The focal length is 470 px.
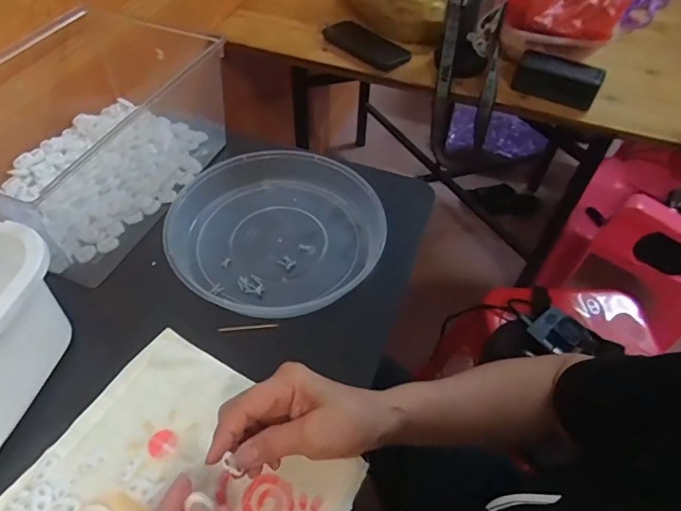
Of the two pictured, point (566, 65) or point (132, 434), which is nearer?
point (132, 434)

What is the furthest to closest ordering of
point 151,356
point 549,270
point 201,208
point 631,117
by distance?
point 549,270, point 631,117, point 201,208, point 151,356

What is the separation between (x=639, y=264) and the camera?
3.744 ft

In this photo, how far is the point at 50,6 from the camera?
22.86 inches

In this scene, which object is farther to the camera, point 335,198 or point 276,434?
point 335,198

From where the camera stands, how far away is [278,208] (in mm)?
580

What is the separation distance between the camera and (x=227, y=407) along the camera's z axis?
1.131 ft

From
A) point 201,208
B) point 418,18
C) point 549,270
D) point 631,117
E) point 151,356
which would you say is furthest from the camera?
point 549,270

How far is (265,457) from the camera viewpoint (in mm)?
333

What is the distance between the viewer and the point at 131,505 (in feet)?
1.190

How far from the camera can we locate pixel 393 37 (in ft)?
2.953

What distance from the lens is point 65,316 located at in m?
0.457

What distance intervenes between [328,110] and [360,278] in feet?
4.816

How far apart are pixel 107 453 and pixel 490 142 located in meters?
1.758

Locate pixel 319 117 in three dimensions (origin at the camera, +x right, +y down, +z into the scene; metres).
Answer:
(-0.082, -0.554, 1.887)

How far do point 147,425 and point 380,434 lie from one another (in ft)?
0.674

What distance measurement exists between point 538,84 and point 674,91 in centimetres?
23.9

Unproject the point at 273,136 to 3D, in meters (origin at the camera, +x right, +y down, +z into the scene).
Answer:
(-0.195, -0.348, 1.376)

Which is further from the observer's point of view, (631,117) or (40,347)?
(631,117)

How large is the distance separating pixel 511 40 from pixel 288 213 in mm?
521

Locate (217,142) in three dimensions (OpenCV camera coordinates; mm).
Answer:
(-170, -155, 649)

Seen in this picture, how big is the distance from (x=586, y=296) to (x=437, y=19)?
0.580m

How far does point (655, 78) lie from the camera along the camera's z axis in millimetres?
828
